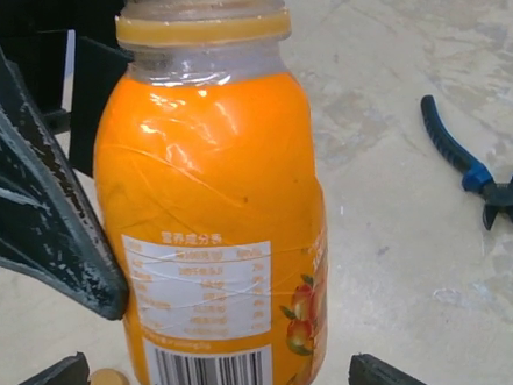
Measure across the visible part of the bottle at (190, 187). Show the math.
Physical span: about 5.3 cm
Edges: (99, 201), (314, 169)
Span in the image = sqrt((314 - 99)^2 + (201 - 169)^2) = 217 px
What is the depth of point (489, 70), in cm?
46.9
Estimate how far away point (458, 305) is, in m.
0.37
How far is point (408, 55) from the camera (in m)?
0.51
